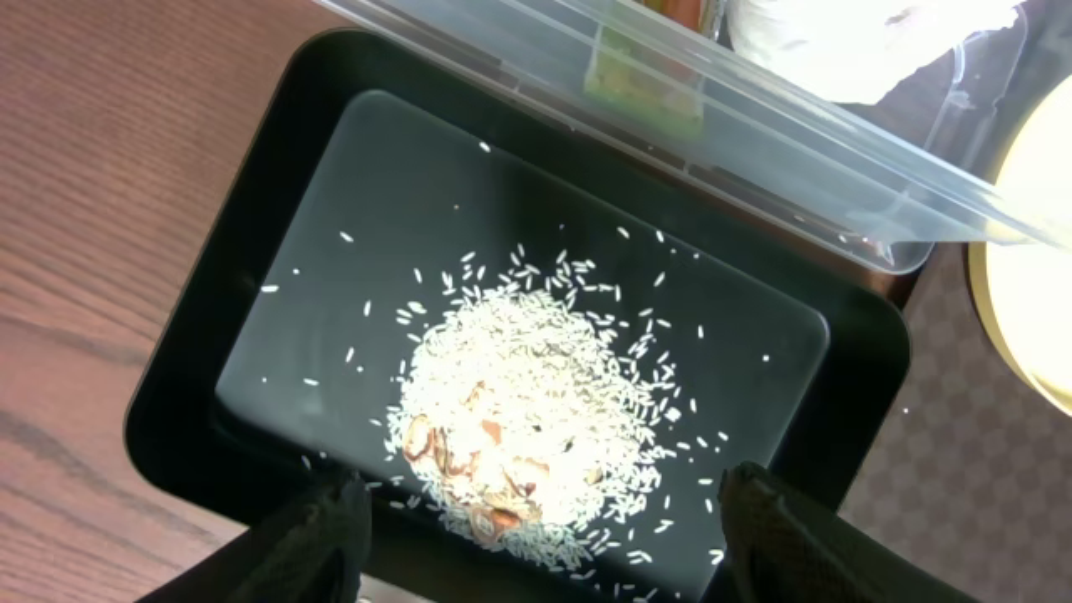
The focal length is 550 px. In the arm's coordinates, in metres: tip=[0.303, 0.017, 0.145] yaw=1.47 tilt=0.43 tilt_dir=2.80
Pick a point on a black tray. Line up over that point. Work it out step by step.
Black tray: pixel (231, 468)
Spot straight below the gripper: (502, 364)
Offset right in the picture ≈ -0.113 m
Offset up in the picture ≈ -0.044 m
Picture right, in the arm's axes = (cos(yaw), sin(yaw)) = (cos(1.47), sin(1.47)) = (0.101, 0.995)
Picture up, in the arm's axes = (-sin(yaw), cos(yaw)) = (-0.995, 0.101)
Move = offset right × picture right + offset up × picture up = -0.113 × (0.101, 0.995) + (-0.044) × (-0.995, 0.101) = (0.032, -0.117) m
New position = tip + move = (0.303, 0.017) + (0.032, -0.117) = (0.335, -0.100) m
Distance to move = √(0.032² + (-0.117)²) = 0.121 m
Lined up before the move (within 0.02 m)? 0.121 ≥ 0.02, so no
